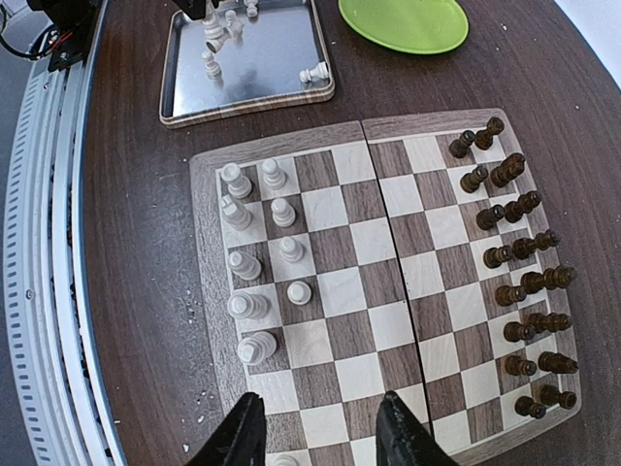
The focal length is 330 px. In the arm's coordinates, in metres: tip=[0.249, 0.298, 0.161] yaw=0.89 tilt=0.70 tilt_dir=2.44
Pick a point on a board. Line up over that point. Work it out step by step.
Board: pixel (402, 317)
Spot straight below the gripper: (318, 363)
Offset right in the image ≈ 0.059 m
Offset up in the image ≈ 0.029 m
Image right, in the arm's axes = (cos(yaw), sin(yaw)) = (cos(0.89), sin(0.89)) = (0.629, 0.777)
Image up, in the arm's axes = (-sin(yaw), cos(yaw)) = (-0.777, 0.629)
Move = offset right * image right + offset up * image up = 0.059 * (0.629, 0.777) + 0.029 * (-0.777, 0.629) = (0.015, 0.064) m
Target = tip + move = (0.249, 0.298) + (0.015, 0.064) = (0.264, 0.362) m
Distance to move = sqrt(0.015^2 + 0.064^2) = 0.066 m
Lined up before the move (within 0.02 m)? 0.066 >= 0.02, so no
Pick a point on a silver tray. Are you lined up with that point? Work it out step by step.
Silver tray: pixel (281, 44)
Spot straight below the gripper: (318, 363)
Offset right in the image ≈ -0.032 m
Offset up in the image ≈ 0.302 m
Image right, in the arm's axes = (cos(yaw), sin(yaw)) = (cos(0.89), sin(0.89)) = (0.629, 0.777)
Image up, in the arm's axes = (-sin(yaw), cos(yaw)) = (-0.777, 0.629)
Move = offset right * image right + offset up * image up = -0.032 * (0.629, 0.777) + 0.302 * (-0.777, 0.629) = (-0.255, 0.165) m
Target = tip + move = (0.249, 0.298) + (-0.255, 0.165) = (-0.006, 0.463) m
Distance to move = sqrt((-0.255)^2 + 0.165^2) = 0.304 m
Lined up (within 0.02 m)? 0.304 >= 0.02, so no
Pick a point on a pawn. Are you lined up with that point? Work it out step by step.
Pawn: pixel (471, 180)
Spot straight below the gripper: (318, 363)
Offset right in the image ≈ 0.119 m
Offset up in the image ≈ 0.127 m
Image right, in the arm's axes = (cos(yaw), sin(yaw)) = (cos(0.89), sin(0.89)) = (0.629, 0.777)
Image up, in the arm's axes = (-sin(yaw), cos(yaw)) = (-0.777, 0.629)
Move = offset right * image right + offset up * image up = 0.119 * (0.629, 0.777) + 0.127 * (-0.777, 0.629) = (-0.024, 0.172) m
Target = tip + move = (0.249, 0.298) + (-0.024, 0.172) = (0.225, 0.470) m
Distance to move = sqrt((-0.024)^2 + 0.172^2) = 0.174 m
Lined up (within 0.02 m)? 0.174 >= 0.02, so no
